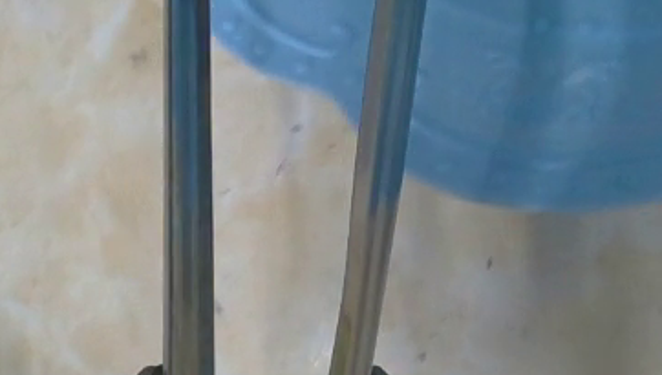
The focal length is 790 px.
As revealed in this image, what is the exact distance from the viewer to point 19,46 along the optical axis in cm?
28.6

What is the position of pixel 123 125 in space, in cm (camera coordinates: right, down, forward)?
(-6.7, -2.0, 25.6)

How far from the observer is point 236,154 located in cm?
23.1

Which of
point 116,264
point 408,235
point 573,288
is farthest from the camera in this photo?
point 116,264

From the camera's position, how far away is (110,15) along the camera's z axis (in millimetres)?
264

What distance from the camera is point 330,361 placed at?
0.685 ft

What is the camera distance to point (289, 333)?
0.708 feet

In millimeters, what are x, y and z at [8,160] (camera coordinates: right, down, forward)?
(-118, -10, 284)

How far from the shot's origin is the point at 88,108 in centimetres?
26.5

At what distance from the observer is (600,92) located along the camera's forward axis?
0.564 ft

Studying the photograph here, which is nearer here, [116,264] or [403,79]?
[403,79]

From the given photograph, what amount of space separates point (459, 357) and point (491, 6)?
8.2cm

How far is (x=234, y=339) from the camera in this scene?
22.5cm

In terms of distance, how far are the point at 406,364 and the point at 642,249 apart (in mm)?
62

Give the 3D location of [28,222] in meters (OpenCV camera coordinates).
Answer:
(-0.108, 0.012, 0.275)

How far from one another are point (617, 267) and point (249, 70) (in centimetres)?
11.5

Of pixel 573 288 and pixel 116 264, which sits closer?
pixel 573 288

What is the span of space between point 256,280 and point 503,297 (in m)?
0.072

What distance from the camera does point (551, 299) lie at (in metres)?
0.182

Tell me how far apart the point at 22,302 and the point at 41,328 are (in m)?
0.013

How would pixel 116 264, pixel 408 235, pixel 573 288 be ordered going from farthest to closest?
1. pixel 116 264
2. pixel 408 235
3. pixel 573 288

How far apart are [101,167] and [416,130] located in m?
0.120
